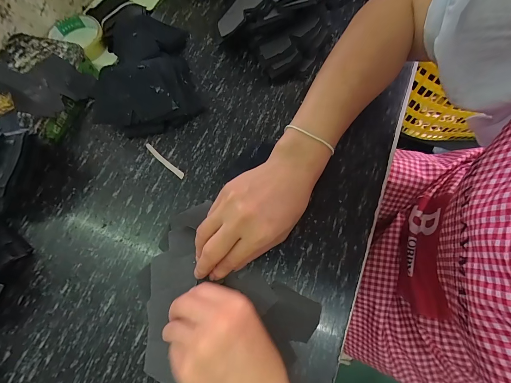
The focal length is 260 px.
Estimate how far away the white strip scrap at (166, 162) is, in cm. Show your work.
Edges: (145, 145), (183, 177)
Physical size ≈ 6.1 cm
Apparent size = √((183 - 145)² + (177 - 145)²) = 50 px
Distance from the camera = focal length · physical size / apparent size = 260 · 6.1 / 50 = 31.7 cm
